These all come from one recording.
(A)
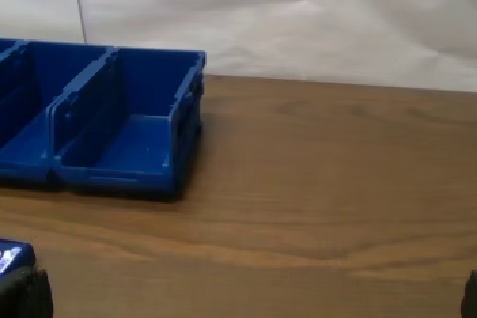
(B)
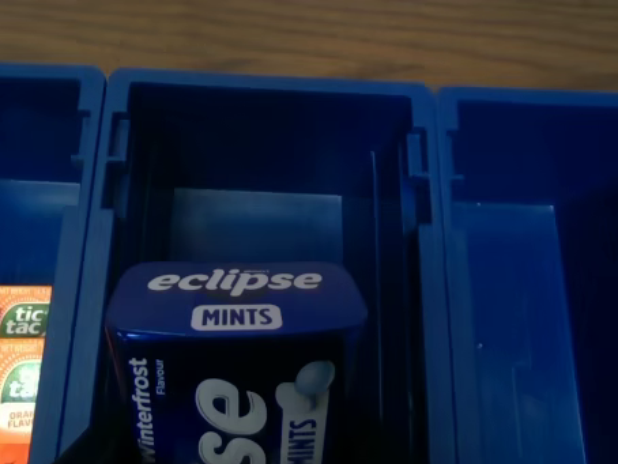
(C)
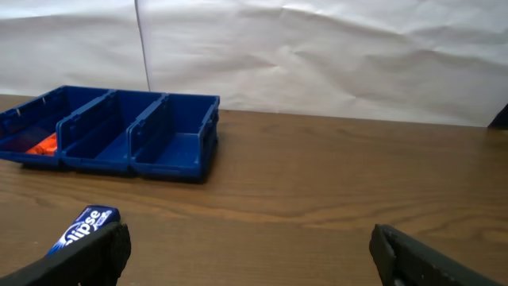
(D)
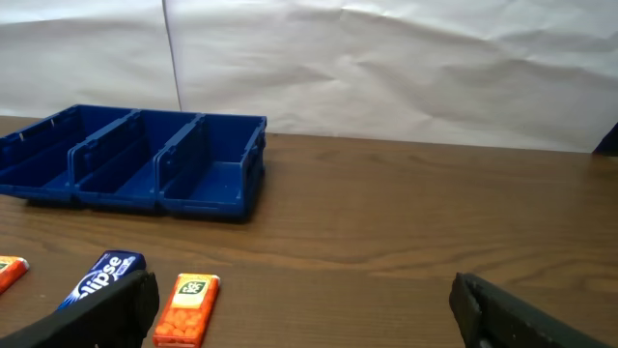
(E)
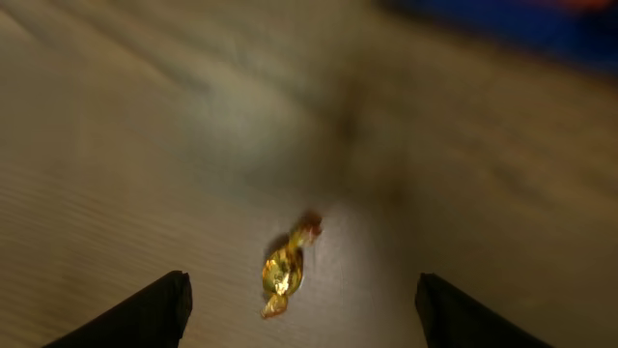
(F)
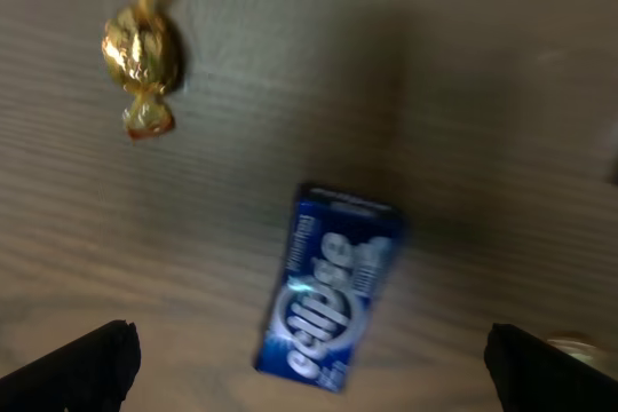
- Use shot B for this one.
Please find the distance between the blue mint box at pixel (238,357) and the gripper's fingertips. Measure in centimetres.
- Approximately 4.0 cm
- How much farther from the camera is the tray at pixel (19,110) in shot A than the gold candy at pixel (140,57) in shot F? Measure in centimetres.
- 34.3 cm
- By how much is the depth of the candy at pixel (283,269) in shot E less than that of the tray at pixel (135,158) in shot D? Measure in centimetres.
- 29.6 cm
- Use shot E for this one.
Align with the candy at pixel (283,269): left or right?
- Left
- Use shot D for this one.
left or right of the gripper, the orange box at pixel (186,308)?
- Left
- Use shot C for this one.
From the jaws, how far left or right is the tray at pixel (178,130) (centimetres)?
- Left by 14.9 cm
